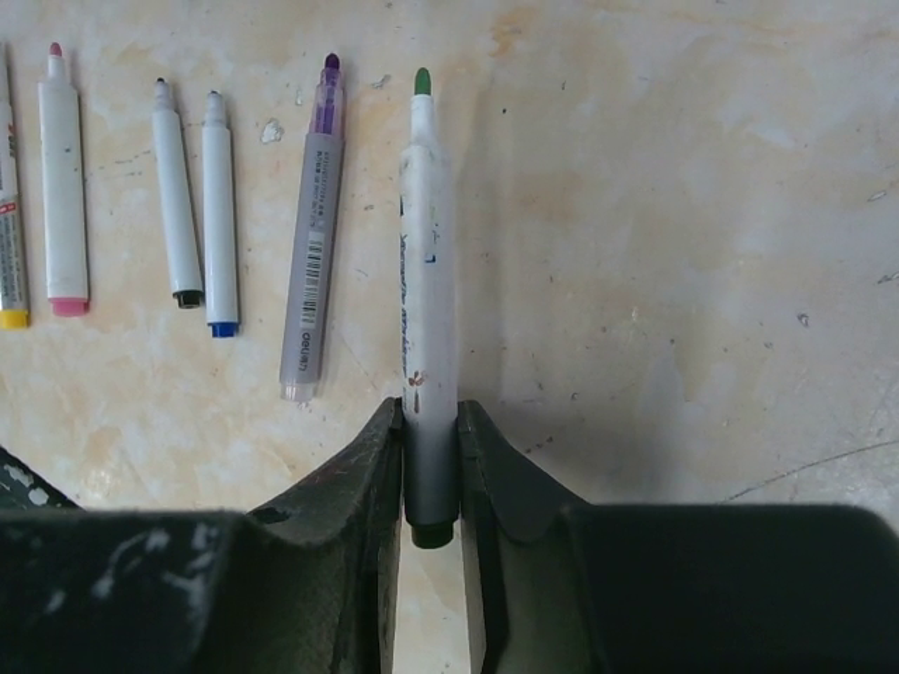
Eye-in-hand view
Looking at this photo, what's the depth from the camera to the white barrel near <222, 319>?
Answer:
Approximately 18.1 cm.
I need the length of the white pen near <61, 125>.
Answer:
I'd put the white pen near <61, 125> at 11.1 cm.
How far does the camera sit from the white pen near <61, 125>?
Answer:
21.7 cm.
